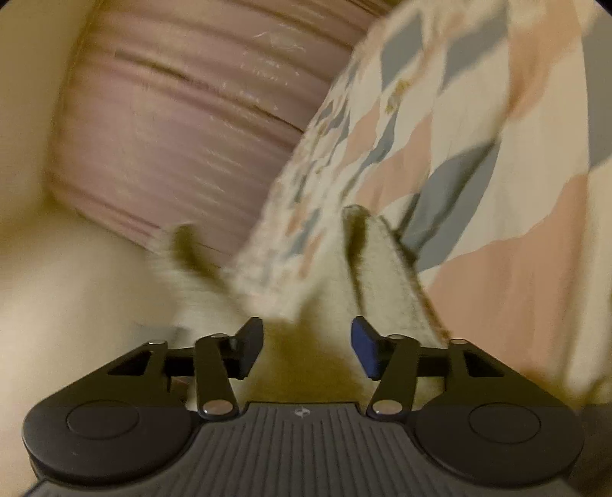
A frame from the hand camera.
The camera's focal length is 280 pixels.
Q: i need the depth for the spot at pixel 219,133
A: Approximately 71.7 in.
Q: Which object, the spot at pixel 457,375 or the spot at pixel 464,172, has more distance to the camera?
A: The spot at pixel 464,172 is more distant.
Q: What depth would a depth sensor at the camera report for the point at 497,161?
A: The depth is 7.4 in.
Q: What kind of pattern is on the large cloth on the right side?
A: Curved geometric patches
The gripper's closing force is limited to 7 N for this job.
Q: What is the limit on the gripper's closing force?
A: The closing force is limited to 7 N.
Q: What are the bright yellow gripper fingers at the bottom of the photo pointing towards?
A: The gripper at the bottom is black, not bright yellow, and it points towards a pale, folded piece of fabric.
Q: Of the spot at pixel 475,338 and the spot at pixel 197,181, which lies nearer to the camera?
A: It looks like the spot at pixel 475,338 is nearer.
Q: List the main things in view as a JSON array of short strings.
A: ["black gripper", "patterned cloth", "pale folded fabric", "pink panelled surface", "pale wall"]
